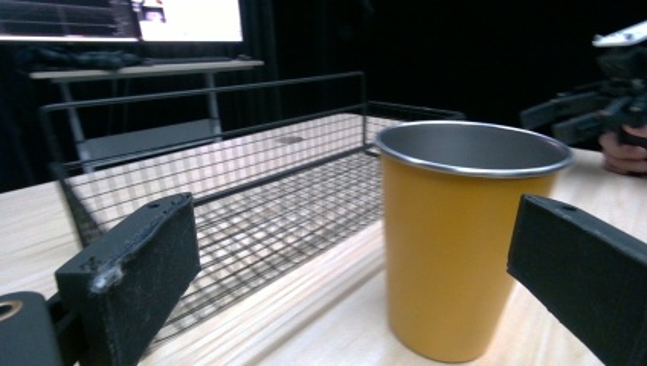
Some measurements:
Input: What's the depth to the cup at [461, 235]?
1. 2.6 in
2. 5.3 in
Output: 2
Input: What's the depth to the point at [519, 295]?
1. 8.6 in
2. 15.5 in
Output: 1
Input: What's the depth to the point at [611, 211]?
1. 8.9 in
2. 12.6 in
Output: 2
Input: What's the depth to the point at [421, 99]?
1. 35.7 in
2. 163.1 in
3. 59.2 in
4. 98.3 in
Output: 3
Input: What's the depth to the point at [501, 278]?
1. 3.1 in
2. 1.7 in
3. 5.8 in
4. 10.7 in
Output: 3
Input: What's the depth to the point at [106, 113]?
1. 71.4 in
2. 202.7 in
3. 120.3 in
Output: 1
